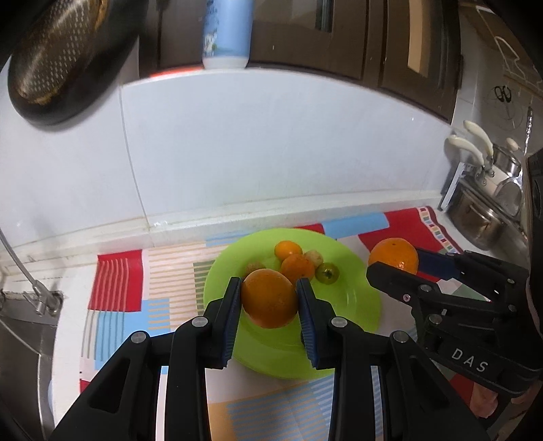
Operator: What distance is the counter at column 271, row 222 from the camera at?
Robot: 31.2 cm
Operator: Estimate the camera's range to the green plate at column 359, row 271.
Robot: 25.9 cm
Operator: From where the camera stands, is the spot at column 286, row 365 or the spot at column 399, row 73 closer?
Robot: the spot at column 286, row 365
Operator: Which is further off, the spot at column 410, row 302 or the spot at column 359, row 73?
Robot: the spot at column 359, row 73
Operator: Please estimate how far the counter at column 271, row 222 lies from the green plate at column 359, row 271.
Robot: 14.6 cm
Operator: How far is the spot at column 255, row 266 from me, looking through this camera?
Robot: 25.2 cm
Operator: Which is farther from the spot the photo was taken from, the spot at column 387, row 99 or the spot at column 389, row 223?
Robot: the spot at column 389, row 223
